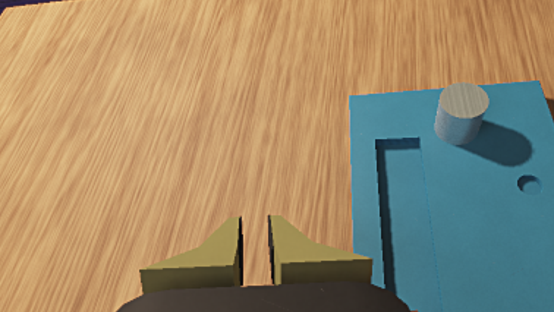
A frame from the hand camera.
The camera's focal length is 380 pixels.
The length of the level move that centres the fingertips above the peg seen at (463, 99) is 11.4 centimetres.
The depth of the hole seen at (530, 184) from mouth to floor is 0.4 centimetres.
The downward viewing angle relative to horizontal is 59 deg.
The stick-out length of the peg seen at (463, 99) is 2.6 centimetres.
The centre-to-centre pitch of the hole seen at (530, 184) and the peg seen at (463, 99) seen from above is 4.2 centimetres.
